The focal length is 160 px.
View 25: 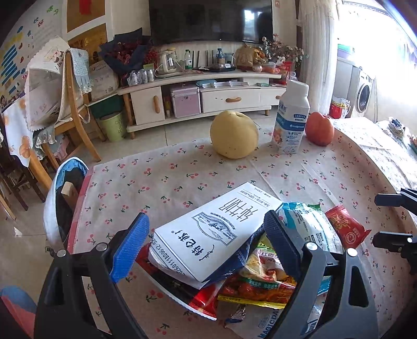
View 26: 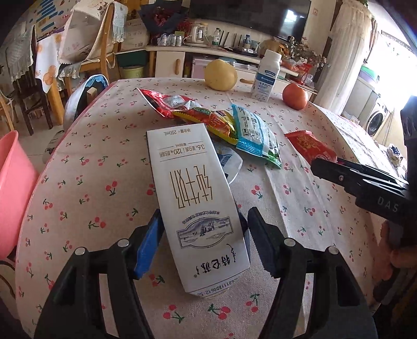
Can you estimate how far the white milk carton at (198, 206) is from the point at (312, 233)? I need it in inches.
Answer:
Somewhere around 5.5 in.
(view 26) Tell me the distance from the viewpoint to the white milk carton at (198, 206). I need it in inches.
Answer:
I'd estimate 4.3 in.
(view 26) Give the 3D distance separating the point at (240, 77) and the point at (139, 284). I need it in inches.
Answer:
Looks like 60.5 in.
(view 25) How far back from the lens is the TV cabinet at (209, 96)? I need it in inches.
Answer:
I'd estimate 47.1 in.
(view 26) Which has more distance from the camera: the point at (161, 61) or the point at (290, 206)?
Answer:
The point at (161, 61), by depth.
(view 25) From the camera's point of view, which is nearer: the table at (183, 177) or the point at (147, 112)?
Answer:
The table at (183, 177) is in front.
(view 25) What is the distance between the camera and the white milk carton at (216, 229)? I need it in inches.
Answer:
About 4.6 in.
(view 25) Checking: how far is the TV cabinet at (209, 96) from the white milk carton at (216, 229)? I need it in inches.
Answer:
49.5 in
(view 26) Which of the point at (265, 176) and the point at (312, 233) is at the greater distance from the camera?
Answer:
That would be the point at (265, 176).
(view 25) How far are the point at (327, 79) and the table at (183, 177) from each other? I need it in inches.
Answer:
About 74.6 in apart.
